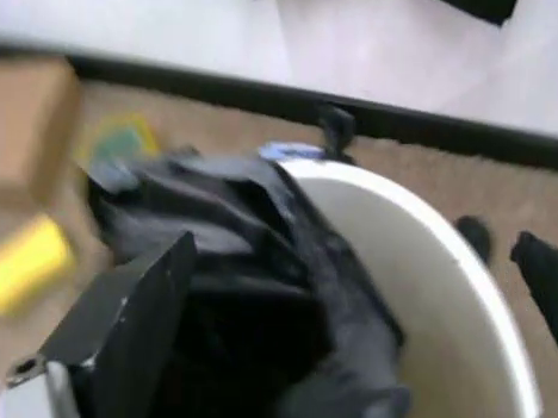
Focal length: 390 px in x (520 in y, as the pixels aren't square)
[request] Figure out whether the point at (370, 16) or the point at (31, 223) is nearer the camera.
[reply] the point at (370, 16)
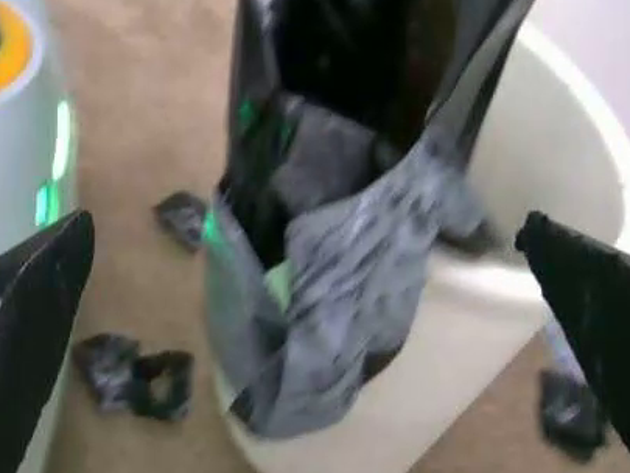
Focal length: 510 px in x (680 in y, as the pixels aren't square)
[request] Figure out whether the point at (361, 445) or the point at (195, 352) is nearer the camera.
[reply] the point at (361, 445)
